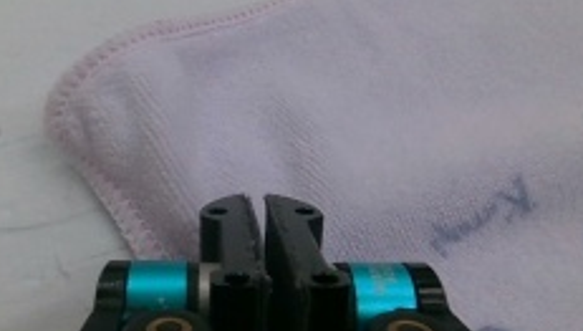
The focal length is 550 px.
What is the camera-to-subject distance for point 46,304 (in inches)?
3.91

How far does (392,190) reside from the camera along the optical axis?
0.394 feet

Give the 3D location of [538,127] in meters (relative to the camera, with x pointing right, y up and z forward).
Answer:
(0.062, 0.009, 0.152)

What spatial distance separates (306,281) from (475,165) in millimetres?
70

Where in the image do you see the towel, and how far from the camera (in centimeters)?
(453, 104), 15.2 centimeters

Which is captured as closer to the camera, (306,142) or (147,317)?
(147,317)

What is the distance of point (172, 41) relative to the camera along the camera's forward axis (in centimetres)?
13.0

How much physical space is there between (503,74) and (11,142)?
13.4 cm

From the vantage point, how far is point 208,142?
0.377ft

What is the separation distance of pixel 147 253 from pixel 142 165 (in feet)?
0.06

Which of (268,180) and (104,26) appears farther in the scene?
(104,26)

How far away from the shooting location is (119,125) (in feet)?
0.34

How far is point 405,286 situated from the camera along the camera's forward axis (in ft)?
0.27

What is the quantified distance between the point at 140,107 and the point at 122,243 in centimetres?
2.8

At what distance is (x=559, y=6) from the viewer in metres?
0.20

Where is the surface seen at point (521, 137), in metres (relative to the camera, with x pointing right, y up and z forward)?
(0.055, 0.006, 0.145)

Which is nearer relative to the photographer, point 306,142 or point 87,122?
point 87,122

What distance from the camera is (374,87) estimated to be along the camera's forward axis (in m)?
0.15
